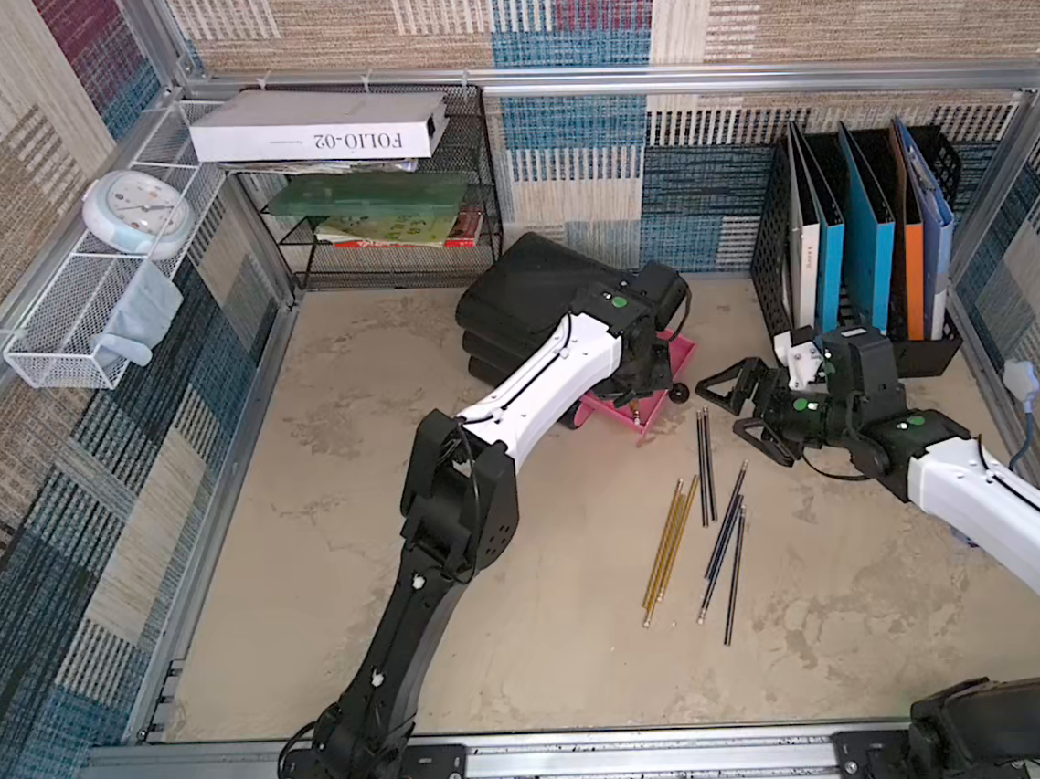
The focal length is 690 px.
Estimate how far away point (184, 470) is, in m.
0.960
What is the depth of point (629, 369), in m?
0.791
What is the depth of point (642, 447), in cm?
102.2
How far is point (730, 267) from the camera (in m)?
1.272
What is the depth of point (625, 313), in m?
0.703
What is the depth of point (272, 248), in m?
1.016
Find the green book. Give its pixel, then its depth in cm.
(436, 196), 101.7 cm
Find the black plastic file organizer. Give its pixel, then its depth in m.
(846, 234), 0.872 m
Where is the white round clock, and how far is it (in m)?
(154, 213), 0.774 m
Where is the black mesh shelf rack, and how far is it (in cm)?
(432, 223), 103.8 cm
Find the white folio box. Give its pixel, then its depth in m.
(313, 133), 0.798 m
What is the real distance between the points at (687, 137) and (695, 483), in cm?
52.1
